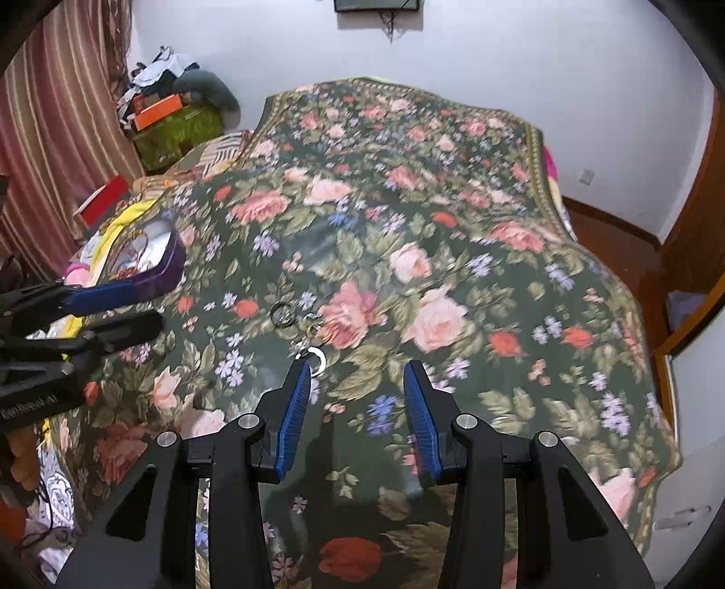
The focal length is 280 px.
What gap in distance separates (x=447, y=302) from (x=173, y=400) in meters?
0.212

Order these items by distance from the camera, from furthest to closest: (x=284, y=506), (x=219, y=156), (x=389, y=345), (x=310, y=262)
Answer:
(x=219, y=156), (x=310, y=262), (x=389, y=345), (x=284, y=506)

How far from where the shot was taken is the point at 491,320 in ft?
0.512

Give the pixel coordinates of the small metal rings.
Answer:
[282, 314]

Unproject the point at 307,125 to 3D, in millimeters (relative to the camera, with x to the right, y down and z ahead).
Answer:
(-107, -407, 559)

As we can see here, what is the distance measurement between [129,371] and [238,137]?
1042 mm

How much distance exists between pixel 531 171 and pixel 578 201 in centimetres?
119.9

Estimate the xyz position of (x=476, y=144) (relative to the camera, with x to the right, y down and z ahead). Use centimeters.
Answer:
(28.8, -36.3, 53.8)

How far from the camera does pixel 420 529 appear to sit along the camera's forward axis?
0.085m

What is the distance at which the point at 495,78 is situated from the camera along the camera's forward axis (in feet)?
2.946

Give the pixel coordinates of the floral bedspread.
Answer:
(408, 236)

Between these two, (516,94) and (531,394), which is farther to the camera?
(516,94)

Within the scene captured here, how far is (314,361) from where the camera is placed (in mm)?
195

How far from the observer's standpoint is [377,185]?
31.9 centimetres

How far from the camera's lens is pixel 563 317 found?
0.494ft

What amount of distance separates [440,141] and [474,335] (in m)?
0.537

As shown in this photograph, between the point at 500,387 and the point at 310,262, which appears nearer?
the point at 500,387

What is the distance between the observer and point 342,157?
39.3 cm

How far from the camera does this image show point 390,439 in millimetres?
122

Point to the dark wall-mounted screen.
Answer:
(375, 4)
